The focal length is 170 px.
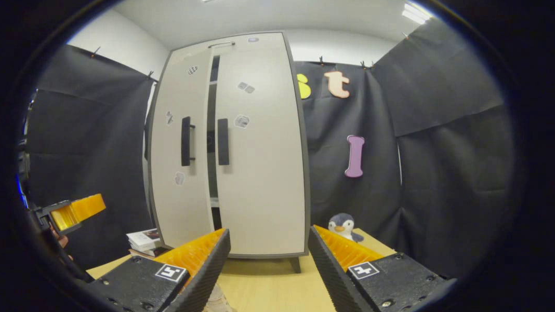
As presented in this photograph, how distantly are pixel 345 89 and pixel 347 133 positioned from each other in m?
0.38

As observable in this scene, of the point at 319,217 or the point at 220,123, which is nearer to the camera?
the point at 220,123

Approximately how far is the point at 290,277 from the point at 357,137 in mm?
967

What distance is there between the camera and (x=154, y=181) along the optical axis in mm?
427

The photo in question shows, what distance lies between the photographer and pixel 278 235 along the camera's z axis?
44.6 centimetres

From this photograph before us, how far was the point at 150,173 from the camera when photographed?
1.416ft

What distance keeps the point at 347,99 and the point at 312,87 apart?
0.863 ft

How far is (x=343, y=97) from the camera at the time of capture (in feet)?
3.37

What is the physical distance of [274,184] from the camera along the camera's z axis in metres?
0.46

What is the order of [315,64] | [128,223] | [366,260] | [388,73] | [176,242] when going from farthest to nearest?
[315,64] → [388,73] → [128,223] → [176,242] → [366,260]

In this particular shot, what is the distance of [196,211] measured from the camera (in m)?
0.39

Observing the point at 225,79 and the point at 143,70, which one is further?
the point at 143,70

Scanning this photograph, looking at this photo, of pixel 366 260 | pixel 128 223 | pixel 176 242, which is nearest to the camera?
pixel 366 260

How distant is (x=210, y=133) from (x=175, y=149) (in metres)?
0.12

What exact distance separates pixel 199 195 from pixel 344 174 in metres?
0.88

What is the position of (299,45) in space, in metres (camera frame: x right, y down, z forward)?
(0.211, -1.090, 1.141)

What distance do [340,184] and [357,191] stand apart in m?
0.14

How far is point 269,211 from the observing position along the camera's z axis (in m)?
0.45

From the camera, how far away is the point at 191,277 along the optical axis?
2.36 inches

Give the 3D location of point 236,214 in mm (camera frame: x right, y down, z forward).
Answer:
(-116, 190, 441)

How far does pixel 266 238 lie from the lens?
44.2 cm

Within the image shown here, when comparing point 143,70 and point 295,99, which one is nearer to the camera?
point 295,99

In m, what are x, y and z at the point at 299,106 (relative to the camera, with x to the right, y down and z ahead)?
(0.068, -0.172, 0.487)
